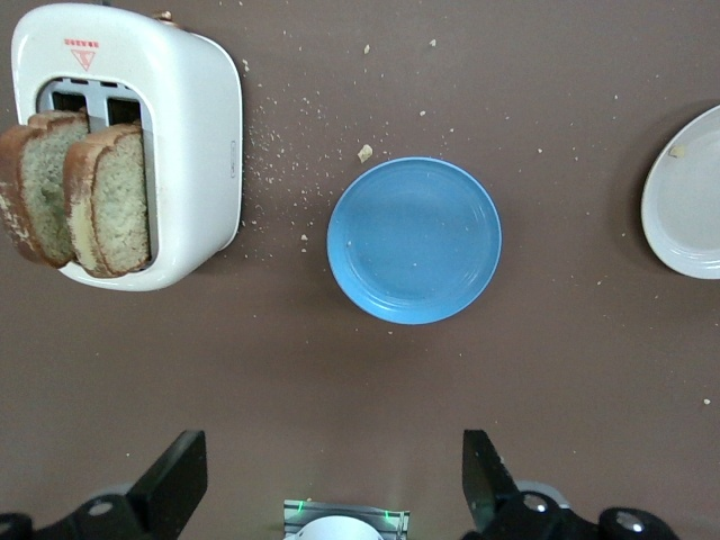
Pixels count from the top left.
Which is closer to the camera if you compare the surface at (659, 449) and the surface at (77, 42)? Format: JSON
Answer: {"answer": "surface at (77, 42)"}
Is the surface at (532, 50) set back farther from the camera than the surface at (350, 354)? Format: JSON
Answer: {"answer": false}
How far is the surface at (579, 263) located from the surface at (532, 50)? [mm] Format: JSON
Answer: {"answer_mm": 246}
